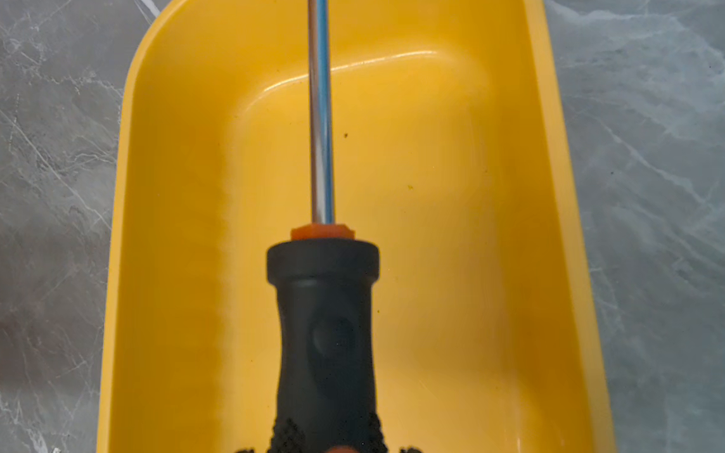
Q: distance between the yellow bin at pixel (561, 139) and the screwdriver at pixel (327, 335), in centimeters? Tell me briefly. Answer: 9 cm or so.
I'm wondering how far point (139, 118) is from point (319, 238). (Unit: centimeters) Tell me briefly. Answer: Roughly 13 cm in a straight line.
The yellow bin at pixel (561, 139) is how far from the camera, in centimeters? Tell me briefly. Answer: About 13 cm from the camera.
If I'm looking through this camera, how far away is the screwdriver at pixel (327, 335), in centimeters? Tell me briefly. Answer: Depth: 8 cm.
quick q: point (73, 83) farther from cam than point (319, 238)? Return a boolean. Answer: True
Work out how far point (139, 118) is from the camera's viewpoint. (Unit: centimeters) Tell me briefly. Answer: I'd estimate 18 cm.
